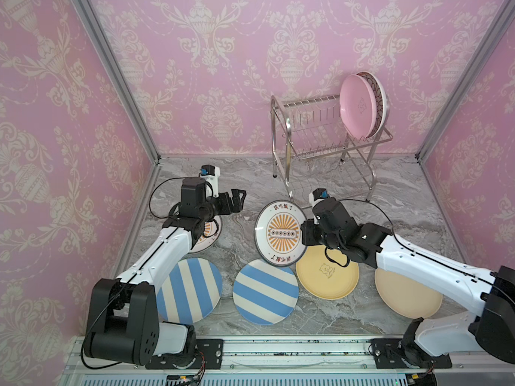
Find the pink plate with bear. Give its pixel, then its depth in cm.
(353, 100), 88.9 cm
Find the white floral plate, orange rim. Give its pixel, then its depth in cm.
(381, 96), 76.7 cm
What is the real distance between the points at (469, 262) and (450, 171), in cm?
34.0
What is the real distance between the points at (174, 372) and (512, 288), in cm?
77.7
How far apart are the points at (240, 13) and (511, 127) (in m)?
0.86
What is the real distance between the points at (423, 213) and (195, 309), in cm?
86.7
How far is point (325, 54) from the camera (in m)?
0.92
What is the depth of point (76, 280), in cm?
79.1
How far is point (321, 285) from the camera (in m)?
0.87
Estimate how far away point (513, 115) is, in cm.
79.9
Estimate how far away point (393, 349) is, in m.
0.75
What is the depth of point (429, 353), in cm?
62.2
